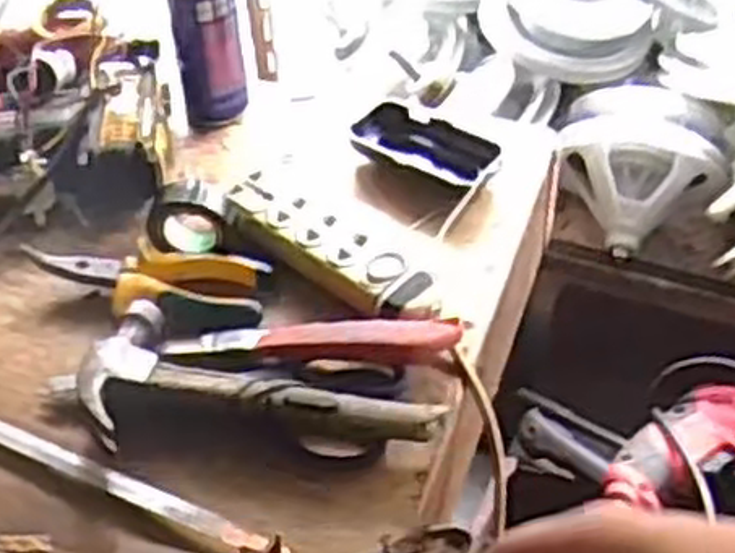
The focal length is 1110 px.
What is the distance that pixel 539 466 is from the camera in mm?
863

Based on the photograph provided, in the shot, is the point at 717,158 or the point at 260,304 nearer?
the point at 260,304

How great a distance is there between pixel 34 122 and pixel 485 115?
0.352m

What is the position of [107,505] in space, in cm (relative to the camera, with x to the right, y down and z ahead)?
(-14.0, 12.3, 59.5)

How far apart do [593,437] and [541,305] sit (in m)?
0.126

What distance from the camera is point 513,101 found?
90.3 centimetres

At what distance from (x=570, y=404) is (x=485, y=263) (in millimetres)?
233

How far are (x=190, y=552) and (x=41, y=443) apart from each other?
122 mm

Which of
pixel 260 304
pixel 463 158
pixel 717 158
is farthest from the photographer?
pixel 717 158

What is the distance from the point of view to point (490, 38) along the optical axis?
94.1 centimetres

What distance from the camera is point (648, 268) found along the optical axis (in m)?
0.918

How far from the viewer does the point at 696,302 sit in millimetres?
875

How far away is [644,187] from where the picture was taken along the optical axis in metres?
0.893

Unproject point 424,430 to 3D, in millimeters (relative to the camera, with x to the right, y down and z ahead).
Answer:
(30, 83, 599)

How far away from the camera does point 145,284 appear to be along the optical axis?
678mm

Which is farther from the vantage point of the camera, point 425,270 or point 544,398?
point 544,398

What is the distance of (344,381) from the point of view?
2.155ft

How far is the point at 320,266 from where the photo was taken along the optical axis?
2.243ft

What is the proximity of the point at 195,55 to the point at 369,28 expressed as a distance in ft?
0.816

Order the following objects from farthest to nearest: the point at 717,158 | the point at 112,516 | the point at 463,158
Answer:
the point at 717,158, the point at 463,158, the point at 112,516

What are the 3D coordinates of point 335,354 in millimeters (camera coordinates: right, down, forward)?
(-19, 46, 653)

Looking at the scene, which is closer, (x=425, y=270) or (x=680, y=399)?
(x=425, y=270)

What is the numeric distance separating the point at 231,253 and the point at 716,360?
382 millimetres
